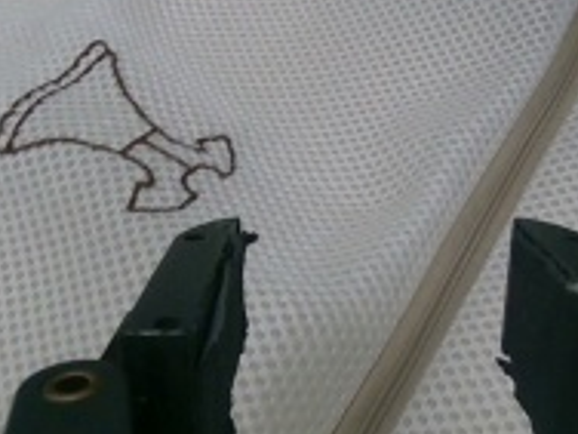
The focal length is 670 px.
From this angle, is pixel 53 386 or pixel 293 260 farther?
pixel 293 260

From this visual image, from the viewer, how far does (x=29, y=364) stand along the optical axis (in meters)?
0.182

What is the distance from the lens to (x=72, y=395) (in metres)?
0.067

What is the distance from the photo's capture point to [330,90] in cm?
24.4

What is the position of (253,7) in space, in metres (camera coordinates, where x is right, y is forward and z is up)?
(-0.014, 0.268, 0.083)

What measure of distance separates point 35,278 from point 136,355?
13.6 centimetres

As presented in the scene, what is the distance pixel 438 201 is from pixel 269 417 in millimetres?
86

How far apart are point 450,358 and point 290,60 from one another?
0.421ft

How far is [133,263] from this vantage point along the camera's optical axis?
0.654ft

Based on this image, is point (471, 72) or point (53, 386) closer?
point (53, 386)

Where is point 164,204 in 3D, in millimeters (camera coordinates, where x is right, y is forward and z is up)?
(-38, 210, 4)

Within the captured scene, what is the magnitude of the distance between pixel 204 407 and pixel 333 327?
114 millimetres

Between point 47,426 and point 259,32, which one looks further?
point 259,32

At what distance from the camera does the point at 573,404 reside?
8.1cm

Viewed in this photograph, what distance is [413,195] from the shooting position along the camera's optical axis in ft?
0.705

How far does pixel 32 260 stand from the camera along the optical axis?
19.9cm

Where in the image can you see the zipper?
(471, 257)

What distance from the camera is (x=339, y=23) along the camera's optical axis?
255 mm
